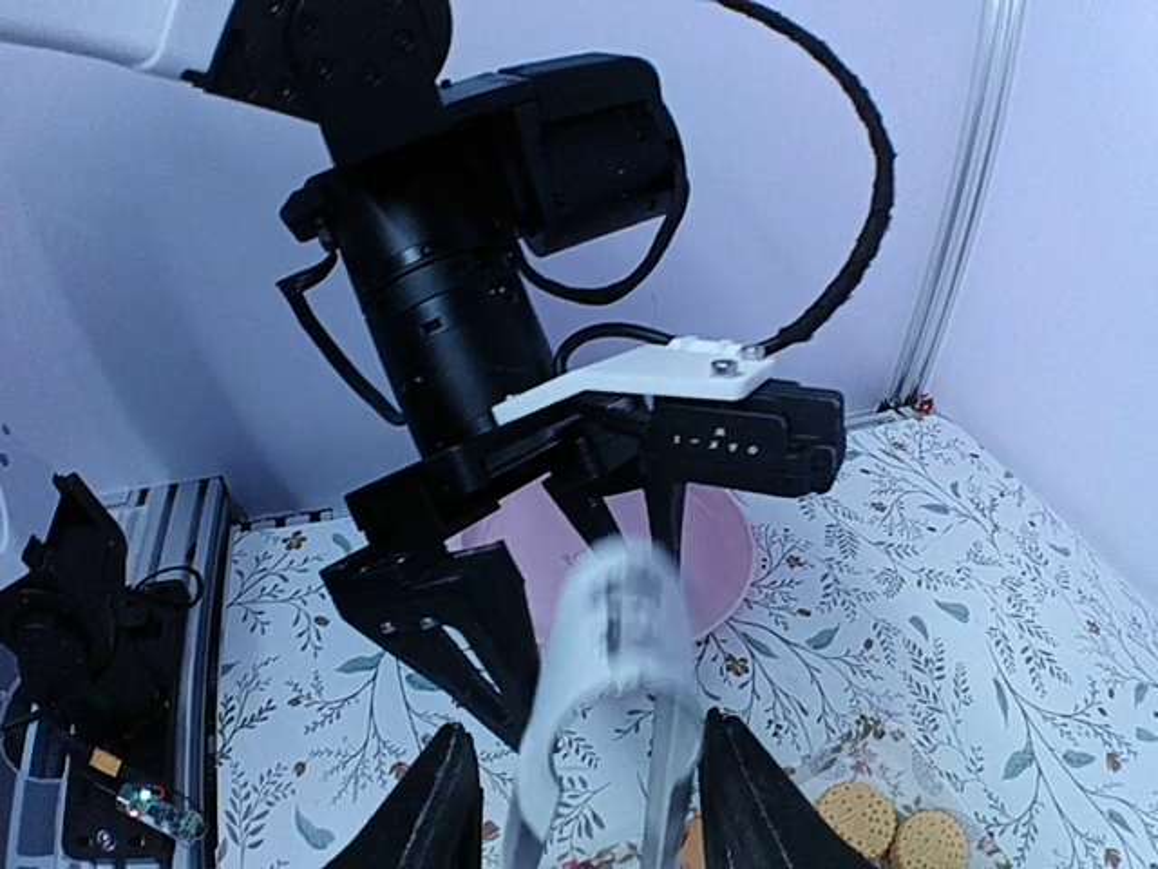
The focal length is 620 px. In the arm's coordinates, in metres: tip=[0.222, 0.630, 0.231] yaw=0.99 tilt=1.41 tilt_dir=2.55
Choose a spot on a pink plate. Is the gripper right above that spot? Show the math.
Pink plate: pixel (545, 544)
Going straight down, the gripper lands: below the picture
Offset right in the picture: about -0.015 m
Offset up in the picture: about 0.258 m
Picture right, in the arm's axes = (cos(yaw), sin(yaw)) = (cos(0.99), sin(0.99)) = (0.549, 0.836)
Picture up, in the arm's axes = (-sin(yaw), cos(yaw)) = (-0.836, 0.549)
Move = offset right * picture right + offset up * picture up = -0.015 * (0.549, 0.836) + 0.258 * (-0.836, 0.549) = (-0.224, 0.129) m
Goal = tip + move = (0.222, 0.630) + (-0.224, 0.129) = (-0.002, 0.759) m
Length of the move = sqrt((-0.224)^2 + 0.129^2) = 0.258 m
Lined up (within 0.02 m)? 0.258 >= 0.02, so no
